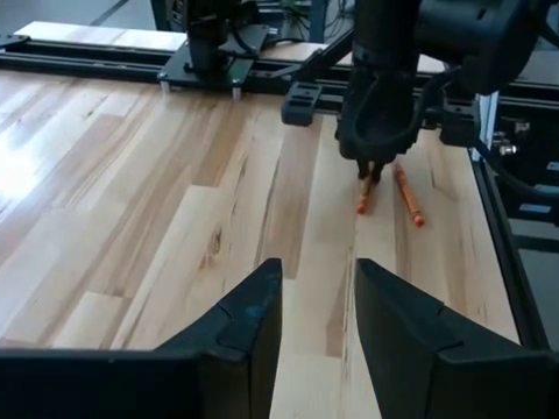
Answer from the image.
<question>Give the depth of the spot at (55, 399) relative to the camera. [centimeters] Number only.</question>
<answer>3.5</answer>
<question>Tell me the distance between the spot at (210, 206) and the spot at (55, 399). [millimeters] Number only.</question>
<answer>365</answer>
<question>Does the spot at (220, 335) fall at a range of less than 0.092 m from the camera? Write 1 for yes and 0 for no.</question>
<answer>1</answer>
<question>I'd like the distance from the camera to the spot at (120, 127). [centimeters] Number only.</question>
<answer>49.5</answer>
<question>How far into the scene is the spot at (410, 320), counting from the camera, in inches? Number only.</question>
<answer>2.7</answer>
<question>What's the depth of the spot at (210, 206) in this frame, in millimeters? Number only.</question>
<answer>395</answer>
